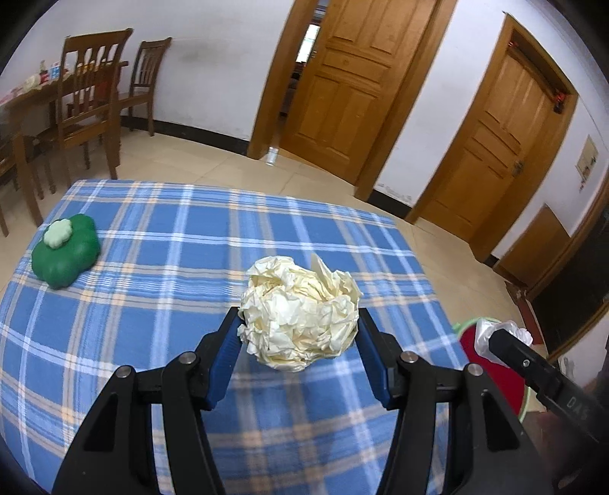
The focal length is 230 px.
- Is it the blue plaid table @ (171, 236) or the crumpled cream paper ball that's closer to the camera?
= crumpled cream paper ball
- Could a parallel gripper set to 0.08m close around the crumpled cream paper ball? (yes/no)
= yes
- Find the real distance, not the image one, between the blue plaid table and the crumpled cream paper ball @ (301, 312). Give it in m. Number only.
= 0.201
